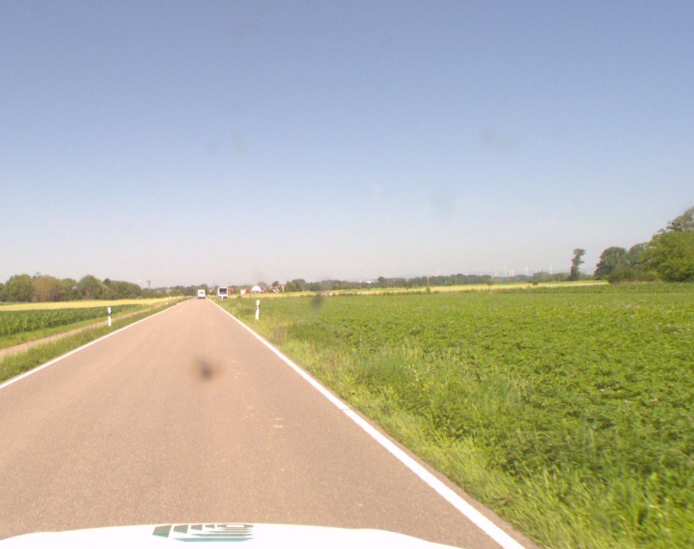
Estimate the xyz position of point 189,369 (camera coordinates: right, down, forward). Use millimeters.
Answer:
(-3043, 1796, 11478)

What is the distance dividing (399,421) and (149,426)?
2.73 m

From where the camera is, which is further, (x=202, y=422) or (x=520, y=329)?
(x=520, y=329)

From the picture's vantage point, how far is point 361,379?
9.40 metres

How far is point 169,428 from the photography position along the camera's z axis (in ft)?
21.5

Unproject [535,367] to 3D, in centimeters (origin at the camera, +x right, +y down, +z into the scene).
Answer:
(305, 159, 1179)

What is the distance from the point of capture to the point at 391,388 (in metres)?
8.37

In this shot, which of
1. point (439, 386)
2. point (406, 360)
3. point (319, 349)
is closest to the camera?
point (439, 386)

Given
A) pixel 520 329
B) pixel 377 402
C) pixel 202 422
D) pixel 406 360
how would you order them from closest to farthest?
pixel 202 422 < pixel 377 402 < pixel 406 360 < pixel 520 329

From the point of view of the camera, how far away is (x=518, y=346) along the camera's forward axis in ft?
51.5

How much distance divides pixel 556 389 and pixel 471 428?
324cm

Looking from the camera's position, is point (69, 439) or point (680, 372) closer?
point (69, 439)

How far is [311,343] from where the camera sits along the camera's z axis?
14.3 metres

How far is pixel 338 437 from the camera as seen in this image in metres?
6.55

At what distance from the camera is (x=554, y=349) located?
14.6 m

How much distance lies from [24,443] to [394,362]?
626 cm

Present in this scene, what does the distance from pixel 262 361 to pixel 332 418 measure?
19.8ft

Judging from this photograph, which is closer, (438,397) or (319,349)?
(438,397)

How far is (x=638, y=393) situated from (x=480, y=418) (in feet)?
13.6

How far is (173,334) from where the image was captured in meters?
21.0

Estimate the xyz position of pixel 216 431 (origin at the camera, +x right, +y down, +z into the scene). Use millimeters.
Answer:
(-1444, 1681, 6584)

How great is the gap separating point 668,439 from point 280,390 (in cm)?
517

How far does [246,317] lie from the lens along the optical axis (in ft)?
103
